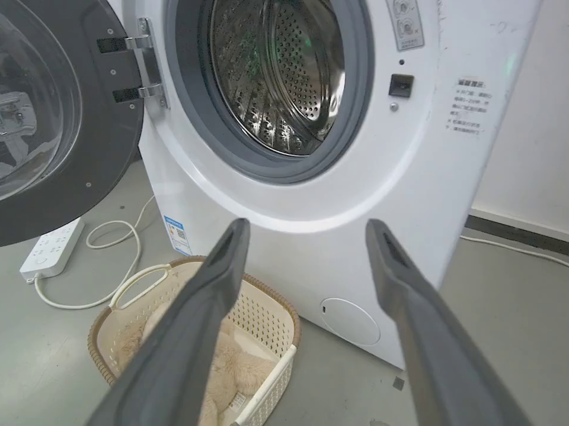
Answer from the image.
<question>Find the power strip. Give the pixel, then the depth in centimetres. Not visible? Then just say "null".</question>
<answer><51, 248>, 81.4cm</answer>
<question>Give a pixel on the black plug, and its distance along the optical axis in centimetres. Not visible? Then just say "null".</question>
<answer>null</answer>
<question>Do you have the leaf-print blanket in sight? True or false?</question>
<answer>false</answer>
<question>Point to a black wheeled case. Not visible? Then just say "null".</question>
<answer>null</answer>
